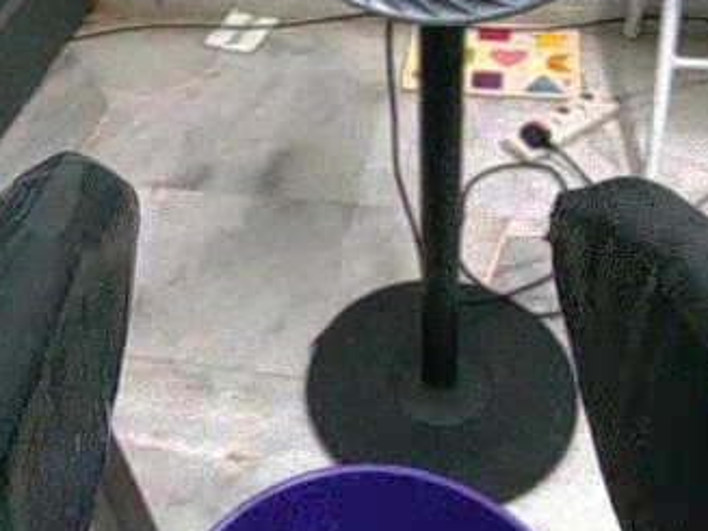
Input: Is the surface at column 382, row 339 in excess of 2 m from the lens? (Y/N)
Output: N
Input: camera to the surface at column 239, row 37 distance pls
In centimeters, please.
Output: I'd estimate 149.4 cm.
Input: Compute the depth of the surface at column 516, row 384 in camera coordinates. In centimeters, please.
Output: 98.9 cm, roughly.
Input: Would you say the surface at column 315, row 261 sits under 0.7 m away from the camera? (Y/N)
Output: N
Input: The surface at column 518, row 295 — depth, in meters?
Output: Approximately 1.095 m.
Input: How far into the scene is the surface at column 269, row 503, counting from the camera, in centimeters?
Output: About 61.0 cm.
